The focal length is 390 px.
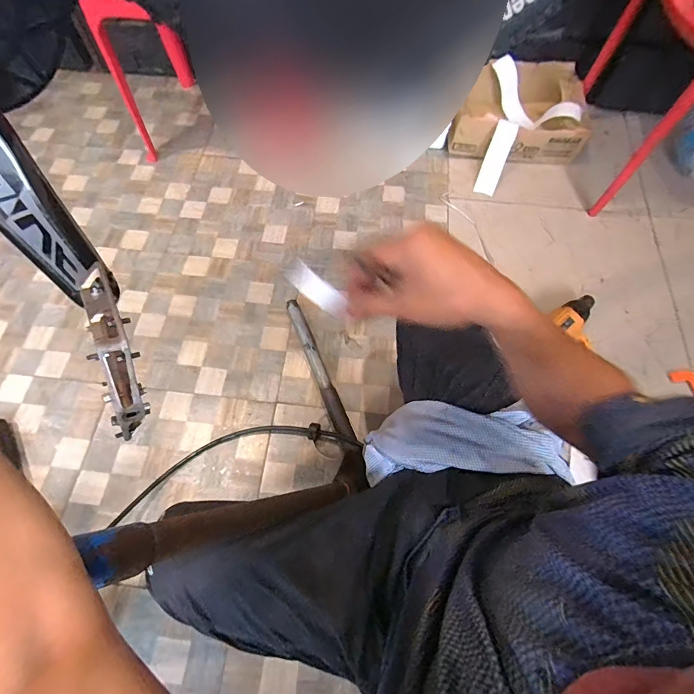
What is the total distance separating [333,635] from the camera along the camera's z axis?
0.460m

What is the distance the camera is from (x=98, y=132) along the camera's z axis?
4.209ft

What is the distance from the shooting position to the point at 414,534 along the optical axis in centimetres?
50.7

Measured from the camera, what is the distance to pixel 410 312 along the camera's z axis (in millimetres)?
307

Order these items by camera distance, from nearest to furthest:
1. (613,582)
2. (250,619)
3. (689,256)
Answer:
(613,582) → (250,619) → (689,256)

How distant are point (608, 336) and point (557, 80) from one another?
0.793 meters

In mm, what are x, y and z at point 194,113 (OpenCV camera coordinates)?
(-519, -795, 1315)

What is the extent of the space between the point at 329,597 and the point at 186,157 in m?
1.290

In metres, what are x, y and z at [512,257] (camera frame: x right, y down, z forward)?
(0.460, -0.247, 1.070)

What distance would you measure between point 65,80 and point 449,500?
5.828 feet

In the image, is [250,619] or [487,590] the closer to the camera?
[487,590]

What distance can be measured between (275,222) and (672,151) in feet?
4.044

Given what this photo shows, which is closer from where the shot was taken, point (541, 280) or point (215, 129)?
point (541, 280)

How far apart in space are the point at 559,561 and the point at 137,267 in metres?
1.136

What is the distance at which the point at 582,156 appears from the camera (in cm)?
121.9

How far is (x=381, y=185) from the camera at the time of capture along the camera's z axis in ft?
3.804

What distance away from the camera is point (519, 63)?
3.839 feet

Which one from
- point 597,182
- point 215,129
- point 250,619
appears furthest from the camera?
point 215,129

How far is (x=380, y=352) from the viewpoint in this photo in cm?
93.8

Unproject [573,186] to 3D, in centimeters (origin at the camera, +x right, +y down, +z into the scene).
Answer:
(67.5, -48.0, 115.2)

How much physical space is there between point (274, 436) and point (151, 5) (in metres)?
0.753

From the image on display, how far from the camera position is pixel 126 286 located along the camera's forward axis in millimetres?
1016

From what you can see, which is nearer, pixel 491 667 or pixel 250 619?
pixel 491 667
